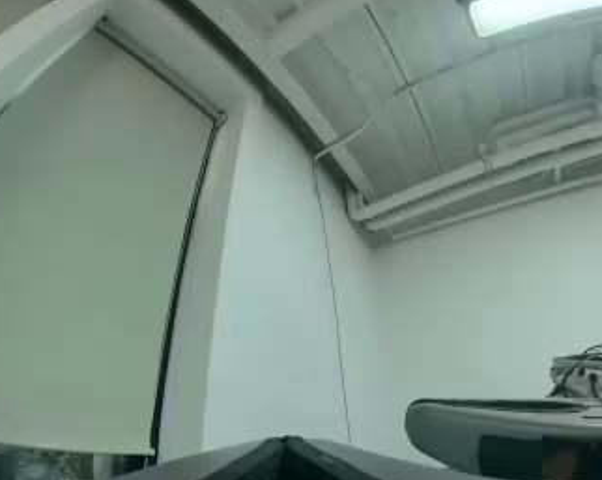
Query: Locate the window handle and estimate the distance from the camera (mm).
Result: I don't see the window handle anywhere in the frame.
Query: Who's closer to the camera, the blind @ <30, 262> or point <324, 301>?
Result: The blind @ <30, 262> is closer to the camera.
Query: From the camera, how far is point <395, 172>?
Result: 2116mm, roughly.
